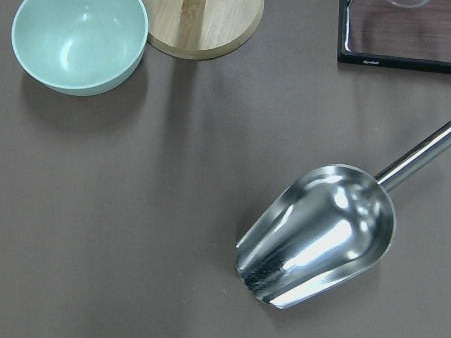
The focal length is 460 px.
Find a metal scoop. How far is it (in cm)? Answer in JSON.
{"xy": [326, 230], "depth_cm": 41.7}
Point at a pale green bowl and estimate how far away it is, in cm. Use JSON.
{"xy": [79, 27], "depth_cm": 50.1}
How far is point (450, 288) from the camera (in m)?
0.421
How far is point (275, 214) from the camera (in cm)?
42.1
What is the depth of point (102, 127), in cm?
48.1
